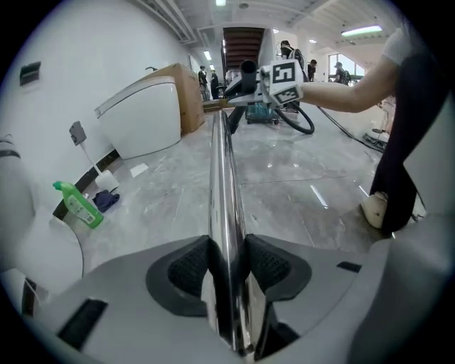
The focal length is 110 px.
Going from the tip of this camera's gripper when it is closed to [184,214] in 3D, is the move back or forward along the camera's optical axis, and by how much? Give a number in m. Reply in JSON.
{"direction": "forward", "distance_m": 0.178}

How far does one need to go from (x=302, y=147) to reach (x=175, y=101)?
90.4 cm

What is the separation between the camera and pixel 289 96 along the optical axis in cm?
19.1

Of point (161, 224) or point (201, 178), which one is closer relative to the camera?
point (161, 224)

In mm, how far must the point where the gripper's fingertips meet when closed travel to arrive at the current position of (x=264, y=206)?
199

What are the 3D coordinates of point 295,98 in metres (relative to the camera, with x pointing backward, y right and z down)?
(-0.200, 0.171, -0.209)

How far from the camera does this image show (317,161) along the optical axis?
1.398 ft

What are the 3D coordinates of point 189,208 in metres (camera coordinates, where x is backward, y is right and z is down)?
(-0.302, -0.110, 0.075)

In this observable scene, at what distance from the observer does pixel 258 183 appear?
35.6 centimetres

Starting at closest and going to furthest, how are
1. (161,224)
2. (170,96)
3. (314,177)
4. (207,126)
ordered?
(161,224) < (314,177) < (170,96) < (207,126)

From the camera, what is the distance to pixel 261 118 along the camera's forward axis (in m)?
1.029

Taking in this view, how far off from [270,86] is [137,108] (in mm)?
757

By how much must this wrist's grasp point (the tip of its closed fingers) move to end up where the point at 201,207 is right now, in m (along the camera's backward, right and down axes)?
(-0.191, -0.079, 0.018)

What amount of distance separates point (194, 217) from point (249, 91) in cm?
36.7

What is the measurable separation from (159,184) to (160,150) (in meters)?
0.449

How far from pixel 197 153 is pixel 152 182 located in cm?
28.2

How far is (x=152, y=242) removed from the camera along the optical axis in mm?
226

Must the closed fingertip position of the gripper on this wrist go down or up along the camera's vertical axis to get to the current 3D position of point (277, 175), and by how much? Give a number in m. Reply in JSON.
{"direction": "up", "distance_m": 0.083}

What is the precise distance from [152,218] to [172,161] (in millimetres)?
354

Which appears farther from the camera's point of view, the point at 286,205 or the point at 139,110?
the point at 139,110

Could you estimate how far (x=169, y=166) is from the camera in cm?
50.1

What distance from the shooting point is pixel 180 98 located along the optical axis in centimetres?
76.2

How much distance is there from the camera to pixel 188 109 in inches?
32.82

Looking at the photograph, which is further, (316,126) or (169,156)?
(316,126)

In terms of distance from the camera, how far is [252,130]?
0.838 meters

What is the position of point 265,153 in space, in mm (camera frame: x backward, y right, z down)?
(-509, 195, -149)

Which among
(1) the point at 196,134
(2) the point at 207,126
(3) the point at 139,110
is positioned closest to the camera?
(3) the point at 139,110
